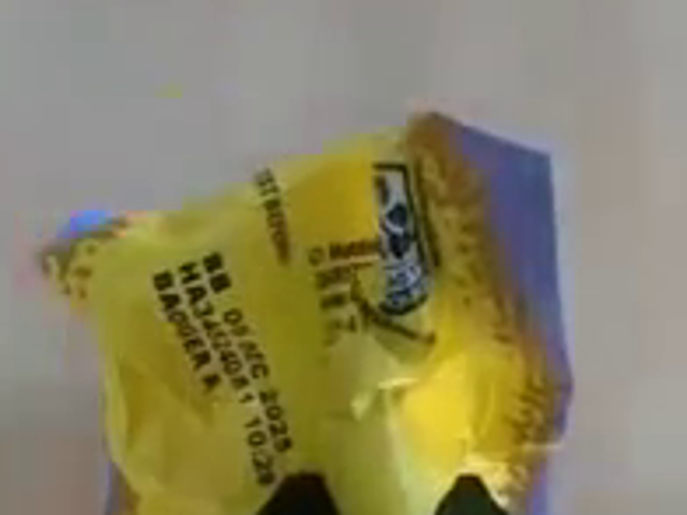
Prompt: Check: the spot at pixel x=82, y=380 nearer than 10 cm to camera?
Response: no

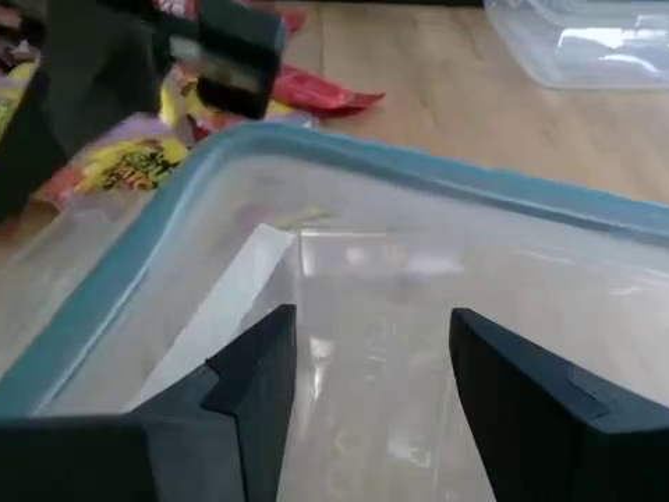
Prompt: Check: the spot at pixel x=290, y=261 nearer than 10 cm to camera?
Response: no

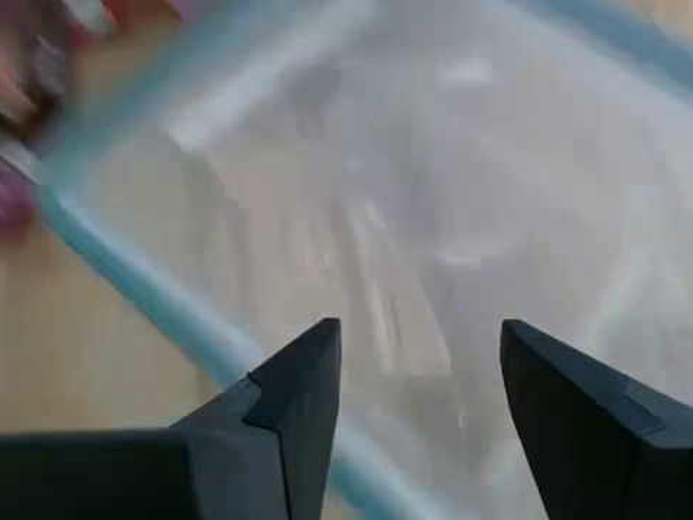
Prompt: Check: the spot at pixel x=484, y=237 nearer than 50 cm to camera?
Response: yes

